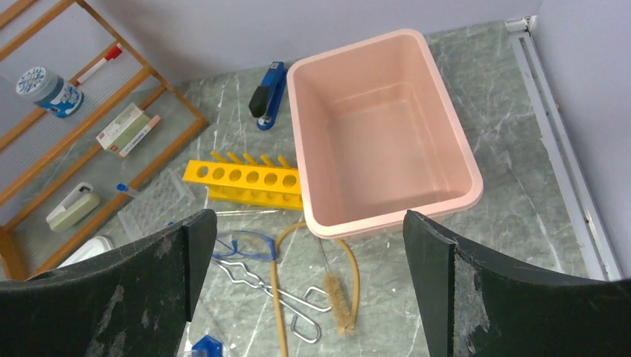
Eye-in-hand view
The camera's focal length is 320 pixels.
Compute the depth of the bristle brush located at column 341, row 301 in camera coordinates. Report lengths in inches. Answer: 18.8 inches
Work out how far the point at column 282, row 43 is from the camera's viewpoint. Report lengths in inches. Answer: 26.9 inches
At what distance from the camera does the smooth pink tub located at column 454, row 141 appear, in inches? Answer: 15.9 inches
